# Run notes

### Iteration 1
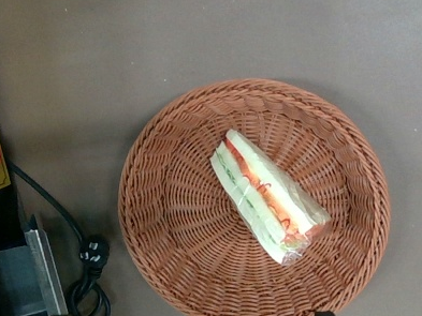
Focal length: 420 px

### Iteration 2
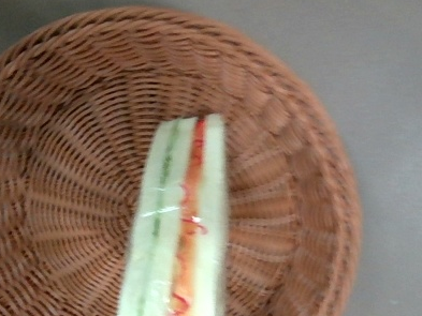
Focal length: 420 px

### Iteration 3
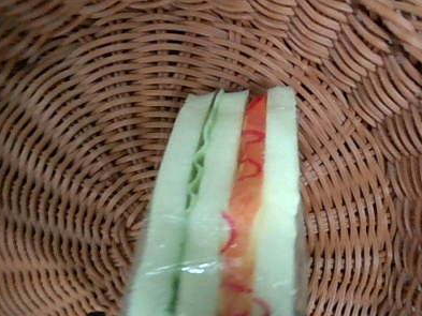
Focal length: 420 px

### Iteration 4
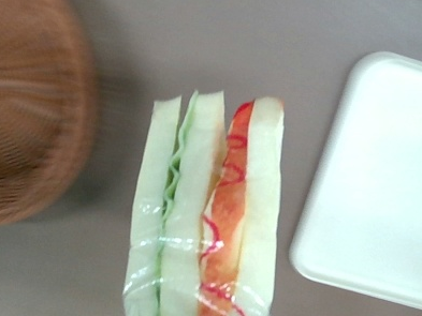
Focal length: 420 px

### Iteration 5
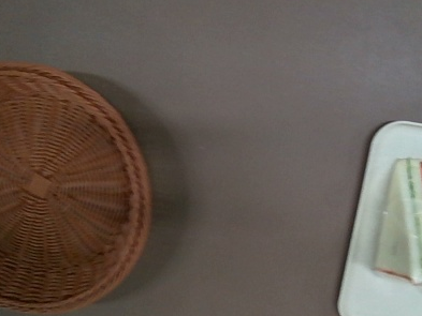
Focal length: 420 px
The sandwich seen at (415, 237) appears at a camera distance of 0.429 metres.
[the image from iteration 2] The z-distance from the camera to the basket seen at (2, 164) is 0.311 metres.
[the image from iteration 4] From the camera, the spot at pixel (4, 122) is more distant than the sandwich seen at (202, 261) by 0.345 metres.
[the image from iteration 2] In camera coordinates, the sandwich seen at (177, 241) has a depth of 0.255 metres.
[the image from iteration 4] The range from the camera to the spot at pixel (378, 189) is 0.443 metres.
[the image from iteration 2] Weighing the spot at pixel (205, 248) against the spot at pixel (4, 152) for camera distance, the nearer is the spot at pixel (205, 248).
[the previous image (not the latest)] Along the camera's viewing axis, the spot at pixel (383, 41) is 0.402 metres out.
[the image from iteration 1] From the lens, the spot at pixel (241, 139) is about 0.453 metres away.
